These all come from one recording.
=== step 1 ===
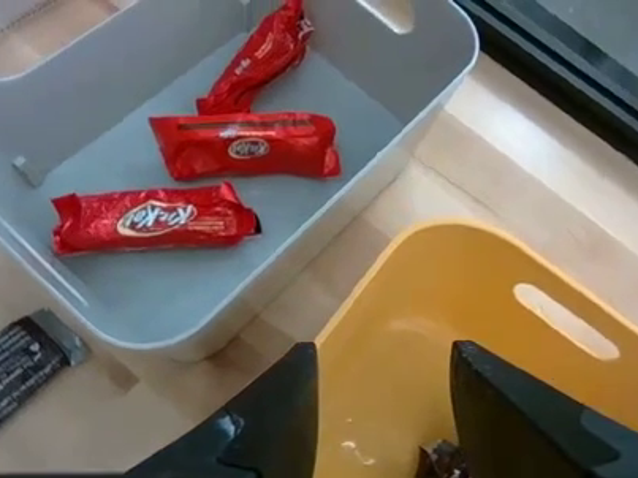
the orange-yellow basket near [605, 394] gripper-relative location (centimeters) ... 9.5 right; 6.2 down; 8.6 forward
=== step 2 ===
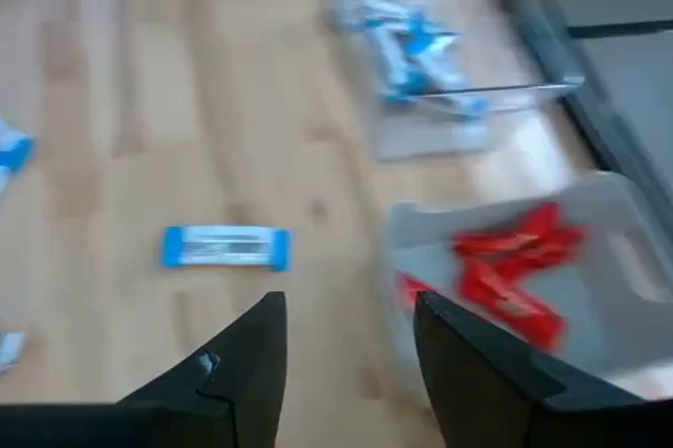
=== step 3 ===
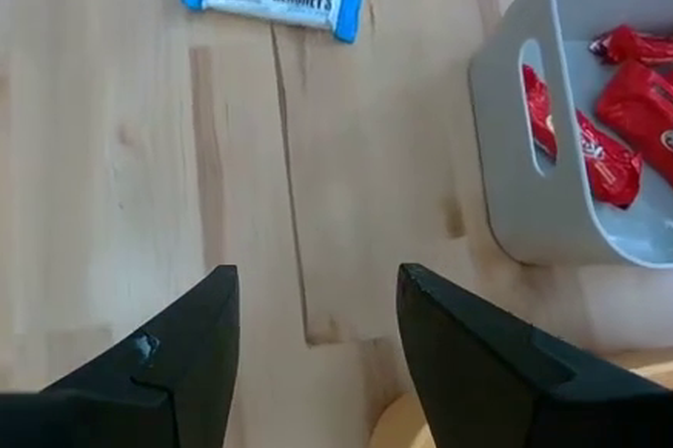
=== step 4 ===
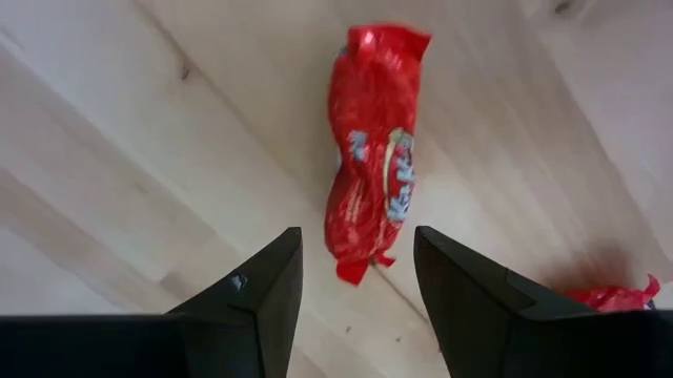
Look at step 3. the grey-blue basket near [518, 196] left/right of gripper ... right
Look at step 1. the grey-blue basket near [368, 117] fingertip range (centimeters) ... 20.8
